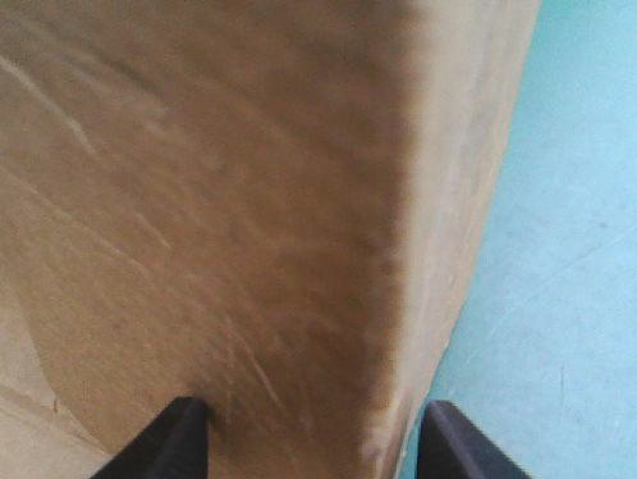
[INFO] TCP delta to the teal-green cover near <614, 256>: right: 9.9 centimetres, up: 0.6 centimetres, forward: 9.4 centimetres
